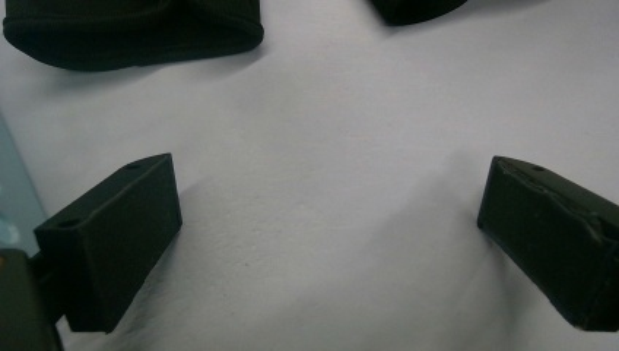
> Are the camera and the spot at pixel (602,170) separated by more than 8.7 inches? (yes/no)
No
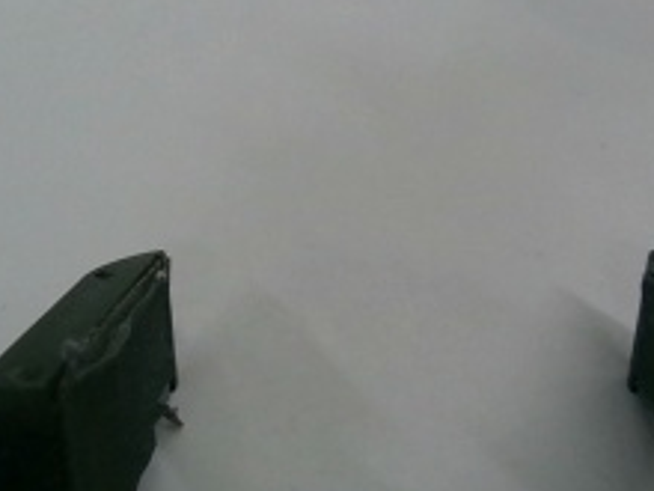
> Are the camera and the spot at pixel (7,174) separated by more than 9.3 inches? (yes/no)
No
